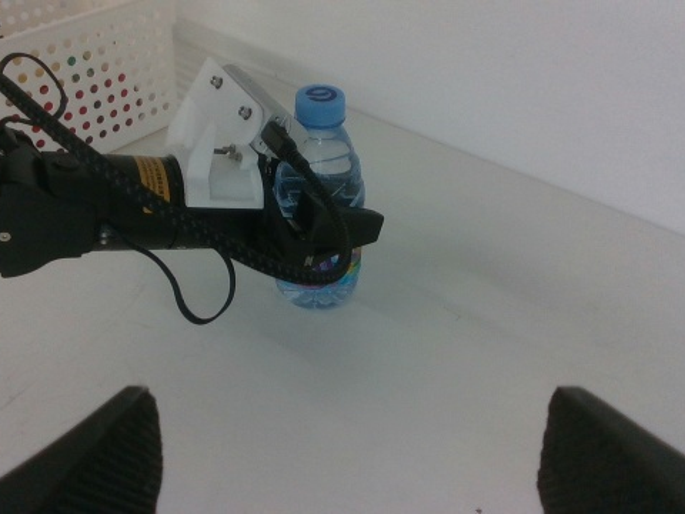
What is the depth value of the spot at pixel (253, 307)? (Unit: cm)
49.9
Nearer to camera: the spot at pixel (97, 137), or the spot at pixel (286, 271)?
spot at pixel (286, 271)
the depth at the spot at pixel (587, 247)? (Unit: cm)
57.2
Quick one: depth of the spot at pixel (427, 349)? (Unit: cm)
47.5
